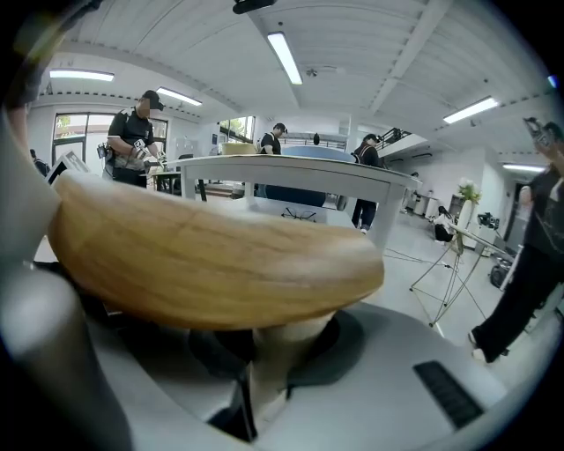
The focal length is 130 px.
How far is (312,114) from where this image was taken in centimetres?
308.1

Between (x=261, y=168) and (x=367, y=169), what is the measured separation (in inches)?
10.06

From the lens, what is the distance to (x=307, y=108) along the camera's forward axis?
2.97m

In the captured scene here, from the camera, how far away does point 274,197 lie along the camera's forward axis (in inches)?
38.13

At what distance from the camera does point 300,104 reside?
2961mm

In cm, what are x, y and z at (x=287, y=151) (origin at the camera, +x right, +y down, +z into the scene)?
(1.6, -23.0, 39.7)

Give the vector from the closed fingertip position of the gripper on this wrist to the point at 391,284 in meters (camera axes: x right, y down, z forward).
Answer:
(0.995, 0.507, 0.838)

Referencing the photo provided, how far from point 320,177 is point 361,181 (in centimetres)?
9.8

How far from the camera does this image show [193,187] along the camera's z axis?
47.6cm

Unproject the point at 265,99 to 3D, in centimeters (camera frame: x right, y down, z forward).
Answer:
(-47.3, -337.8, 287.4)

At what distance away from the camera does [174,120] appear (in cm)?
298.7

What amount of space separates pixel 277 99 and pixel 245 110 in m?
1.19

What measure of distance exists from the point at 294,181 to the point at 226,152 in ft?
0.81

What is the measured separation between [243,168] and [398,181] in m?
0.39

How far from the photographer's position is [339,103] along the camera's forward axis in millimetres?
2630

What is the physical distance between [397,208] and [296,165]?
268mm

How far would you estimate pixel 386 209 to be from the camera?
27.7cm

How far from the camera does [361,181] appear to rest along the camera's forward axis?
0.27 m

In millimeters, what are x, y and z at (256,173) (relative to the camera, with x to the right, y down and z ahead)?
(-73, -132, 344)
